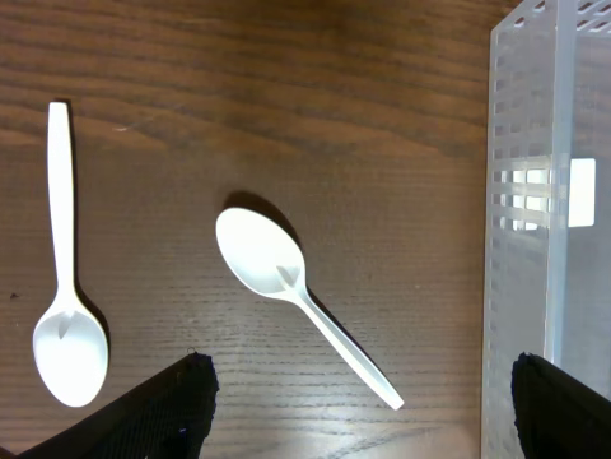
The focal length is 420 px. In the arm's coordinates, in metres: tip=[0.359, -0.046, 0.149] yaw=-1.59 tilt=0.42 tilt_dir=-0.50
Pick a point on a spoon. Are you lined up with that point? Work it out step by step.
Spoon: pixel (261, 253)
Spot straight below the gripper: (305, 263)
Offset right in the image ≈ -0.025 m
Offset up in the image ≈ 0.007 m
Image right, in the arm's axes = (cos(yaw), sin(yaw)) = (cos(-1.59), sin(-1.59)) = (-0.019, -1.000)
Image up, in the arm's axes = (-sin(yaw), cos(yaw)) = (1.000, -0.019)
Move = offset right × image right + offset up × image up = -0.025 × (-0.019, -1.000) + 0.007 × (1.000, -0.019) = (0.007, 0.025) m
New position = tip + move = (0.359, -0.046) + (0.007, 0.025) = (0.366, -0.021) m
Length of the move = √(0.007² + 0.025²) = 0.026 m
Lined up (within 0.02 m)? 0.026 ≥ 0.02, so no
